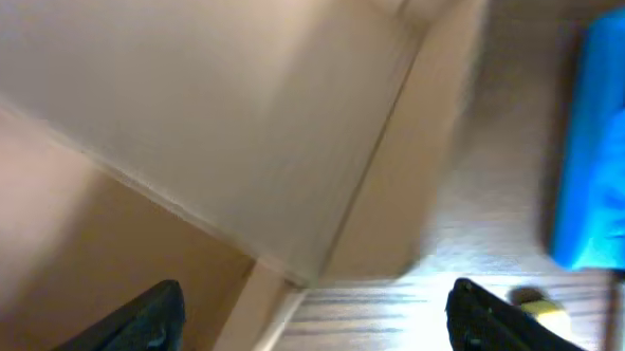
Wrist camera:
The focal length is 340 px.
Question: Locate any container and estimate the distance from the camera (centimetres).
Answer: (222, 122), 18 centimeters

